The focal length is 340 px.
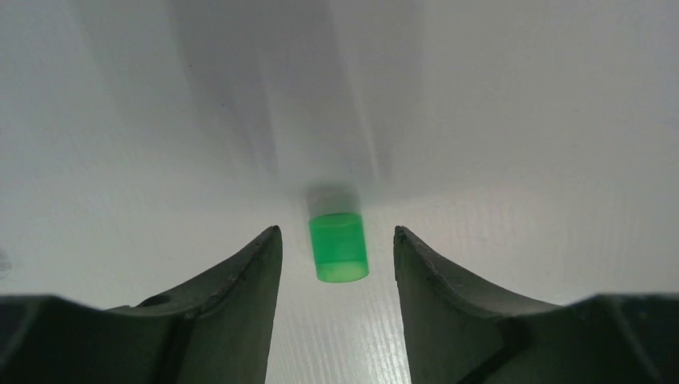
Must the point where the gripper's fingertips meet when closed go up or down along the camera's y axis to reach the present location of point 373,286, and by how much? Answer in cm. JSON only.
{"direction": "down", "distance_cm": 3.3}

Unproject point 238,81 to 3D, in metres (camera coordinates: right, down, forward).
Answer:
(-0.046, -0.050, 0.152)

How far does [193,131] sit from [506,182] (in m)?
0.15

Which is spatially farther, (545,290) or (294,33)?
(545,290)

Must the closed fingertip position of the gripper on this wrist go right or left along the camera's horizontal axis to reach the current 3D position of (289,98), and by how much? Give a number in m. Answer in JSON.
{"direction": "left", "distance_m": 0.022}

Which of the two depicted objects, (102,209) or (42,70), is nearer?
(42,70)

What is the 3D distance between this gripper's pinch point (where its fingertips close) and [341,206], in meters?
0.02

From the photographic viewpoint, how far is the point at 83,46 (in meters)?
0.15

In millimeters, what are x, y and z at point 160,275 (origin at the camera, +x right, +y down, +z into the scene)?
(-99, 45, 188)

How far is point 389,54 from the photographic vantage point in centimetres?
14.7

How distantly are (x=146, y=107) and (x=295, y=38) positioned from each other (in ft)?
0.25

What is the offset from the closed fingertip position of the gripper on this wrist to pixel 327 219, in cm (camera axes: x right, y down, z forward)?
(-0.5, -0.5, 1.8)

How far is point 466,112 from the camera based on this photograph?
0.506 ft

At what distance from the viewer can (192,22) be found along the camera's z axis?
0.473 feet

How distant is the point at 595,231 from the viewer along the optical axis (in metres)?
0.17

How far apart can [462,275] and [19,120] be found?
0.20 meters

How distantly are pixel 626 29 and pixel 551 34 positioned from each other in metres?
0.03

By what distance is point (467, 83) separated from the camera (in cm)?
15.0

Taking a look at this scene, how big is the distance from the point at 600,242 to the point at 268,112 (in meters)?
0.18

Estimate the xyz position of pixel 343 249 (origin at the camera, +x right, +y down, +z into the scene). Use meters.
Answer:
(0.001, 0.026, 0.159)

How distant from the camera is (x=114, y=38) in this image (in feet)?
0.48

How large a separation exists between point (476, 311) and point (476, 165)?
0.12 m

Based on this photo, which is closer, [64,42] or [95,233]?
[64,42]

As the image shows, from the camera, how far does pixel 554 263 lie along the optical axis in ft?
0.59

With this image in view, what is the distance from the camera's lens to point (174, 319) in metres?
0.05
